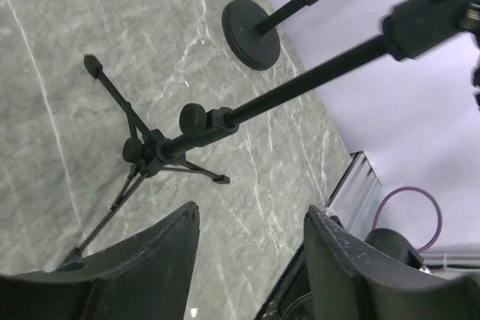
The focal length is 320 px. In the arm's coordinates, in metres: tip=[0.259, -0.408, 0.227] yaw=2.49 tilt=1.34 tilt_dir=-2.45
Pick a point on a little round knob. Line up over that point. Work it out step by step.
Little round knob: pixel (194, 113)
Where the gripper would land: (95, 247)
Error right in the picture ≈ -0.004 m
Error up in the picture ≈ 0.073 m
Picture right, in the arm's axes = (cos(yaw), sin(yaw)) = (cos(2.49), sin(2.49)) = (-0.795, 0.606)
Picture up, in the arm's axes = (-sin(yaw), cos(yaw)) = (-0.606, -0.795)
Move = error right * picture right + error up * picture up = -0.004 * (-0.795, 0.606) + 0.073 * (-0.606, -0.795) = (-0.041, -0.060) m
Target = tip + move = (0.259, -0.408) + (-0.041, -0.060) = (0.218, -0.468) m
Length of the move = sqrt((-0.041)^2 + (-0.060)^2) = 0.073 m
Lined up to begin with (within 0.02 m)? 0.073 >= 0.02, so no
